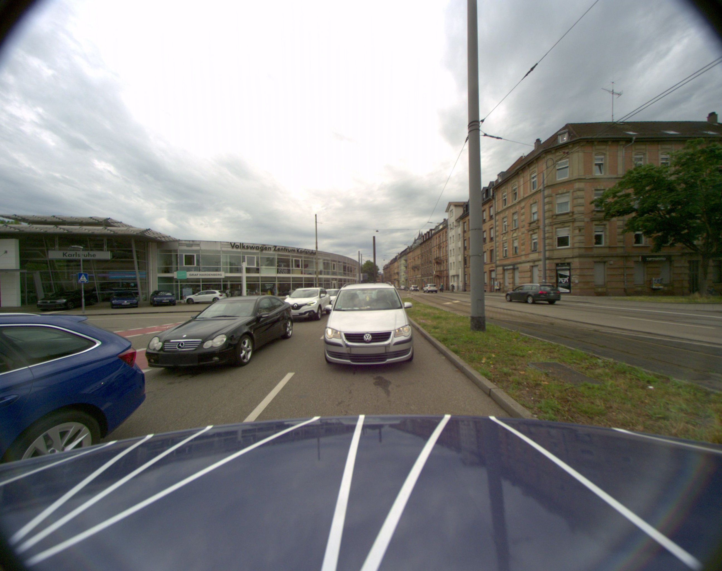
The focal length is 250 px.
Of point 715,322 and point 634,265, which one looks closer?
point 715,322

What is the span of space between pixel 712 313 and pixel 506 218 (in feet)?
82.9

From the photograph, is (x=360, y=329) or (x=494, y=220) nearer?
(x=360, y=329)

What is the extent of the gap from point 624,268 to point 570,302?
10.6 meters

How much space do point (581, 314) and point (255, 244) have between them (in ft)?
106

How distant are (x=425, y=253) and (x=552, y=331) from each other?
234ft

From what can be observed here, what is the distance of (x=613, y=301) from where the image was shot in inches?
773

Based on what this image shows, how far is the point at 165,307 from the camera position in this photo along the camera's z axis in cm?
2398

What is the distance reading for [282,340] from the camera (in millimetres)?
7431

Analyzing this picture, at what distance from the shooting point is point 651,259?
25.1 m

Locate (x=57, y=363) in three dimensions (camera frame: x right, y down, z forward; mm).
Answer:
(-2620, 644, 2178)

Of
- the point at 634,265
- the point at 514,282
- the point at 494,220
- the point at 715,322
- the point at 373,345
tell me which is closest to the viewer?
the point at 373,345

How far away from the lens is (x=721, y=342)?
668 centimetres

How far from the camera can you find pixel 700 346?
6248 millimetres

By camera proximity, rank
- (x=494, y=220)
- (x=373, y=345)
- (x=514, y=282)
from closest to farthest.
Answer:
(x=373, y=345), (x=514, y=282), (x=494, y=220)

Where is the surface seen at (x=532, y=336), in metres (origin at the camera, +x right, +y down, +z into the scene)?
(5.20, 1.48, 7.74)

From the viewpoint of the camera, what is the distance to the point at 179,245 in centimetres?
2892

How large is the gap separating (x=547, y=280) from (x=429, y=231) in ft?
163

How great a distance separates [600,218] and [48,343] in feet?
116

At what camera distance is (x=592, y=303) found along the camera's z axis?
1895 centimetres

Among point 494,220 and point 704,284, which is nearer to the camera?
point 704,284

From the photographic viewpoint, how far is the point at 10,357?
6.40 feet

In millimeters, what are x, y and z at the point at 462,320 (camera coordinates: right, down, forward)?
(4062, 1313, 10269)
